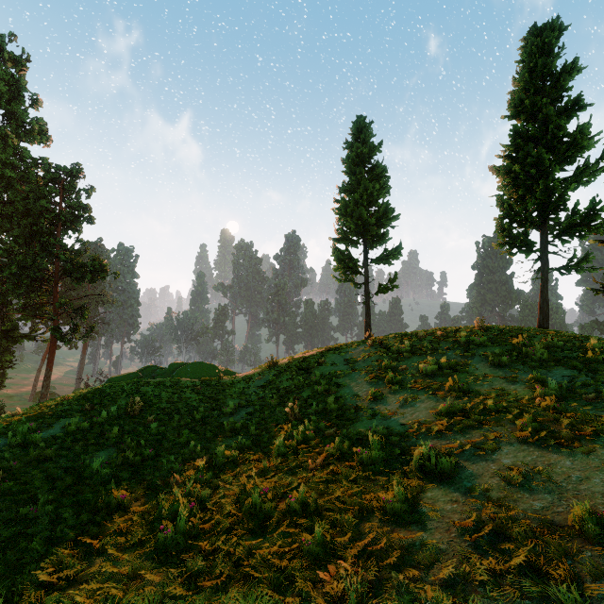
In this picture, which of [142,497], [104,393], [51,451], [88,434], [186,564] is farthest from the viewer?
[104,393]

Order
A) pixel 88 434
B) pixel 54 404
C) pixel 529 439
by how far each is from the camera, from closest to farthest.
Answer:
pixel 529 439 → pixel 88 434 → pixel 54 404

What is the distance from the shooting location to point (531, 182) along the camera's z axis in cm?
1467

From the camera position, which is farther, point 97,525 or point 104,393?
point 104,393

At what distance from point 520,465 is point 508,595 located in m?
2.71

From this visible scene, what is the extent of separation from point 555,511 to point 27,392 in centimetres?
8894

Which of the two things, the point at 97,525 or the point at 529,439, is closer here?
the point at 97,525

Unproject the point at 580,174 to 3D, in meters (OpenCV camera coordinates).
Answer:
(13.22, -6.06, 14.32)

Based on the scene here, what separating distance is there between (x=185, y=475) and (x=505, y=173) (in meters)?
18.7

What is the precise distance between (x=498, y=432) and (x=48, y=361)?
39.7 meters

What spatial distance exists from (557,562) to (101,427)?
38.9 ft

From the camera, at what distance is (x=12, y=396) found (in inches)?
2347

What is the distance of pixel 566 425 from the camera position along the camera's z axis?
5652 millimetres

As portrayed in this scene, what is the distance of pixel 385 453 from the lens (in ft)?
19.9

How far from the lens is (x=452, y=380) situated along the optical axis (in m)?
9.92

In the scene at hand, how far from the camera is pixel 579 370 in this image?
28.0 ft

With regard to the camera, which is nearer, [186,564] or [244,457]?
[186,564]

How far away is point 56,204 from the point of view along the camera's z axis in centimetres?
3462

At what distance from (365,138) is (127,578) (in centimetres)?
2471

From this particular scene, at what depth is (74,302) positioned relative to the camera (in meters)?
63.9

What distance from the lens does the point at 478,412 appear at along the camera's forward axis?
7.11m

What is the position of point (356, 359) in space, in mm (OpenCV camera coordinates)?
(2636, 2774, 14672)

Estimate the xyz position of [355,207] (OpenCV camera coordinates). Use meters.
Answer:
(3.49, -6.21, 19.77)
